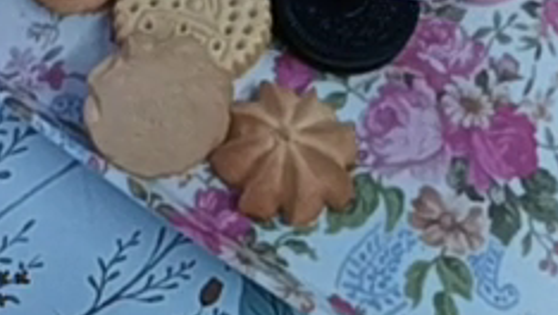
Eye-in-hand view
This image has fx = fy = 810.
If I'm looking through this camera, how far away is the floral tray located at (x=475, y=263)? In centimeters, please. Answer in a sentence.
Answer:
The estimated depth of the floral tray located at (x=475, y=263) from the camera is 24.5cm.
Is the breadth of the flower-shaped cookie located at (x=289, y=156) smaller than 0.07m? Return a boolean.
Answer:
True
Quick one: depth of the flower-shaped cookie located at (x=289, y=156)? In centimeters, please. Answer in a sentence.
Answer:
From the lens, the flower-shaped cookie located at (x=289, y=156) is about 22.9cm away.
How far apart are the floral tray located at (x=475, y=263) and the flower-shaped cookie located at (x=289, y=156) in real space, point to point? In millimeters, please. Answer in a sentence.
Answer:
The flower-shaped cookie located at (x=289, y=156) lies at a distance from the floral tray located at (x=475, y=263) of about 66mm.
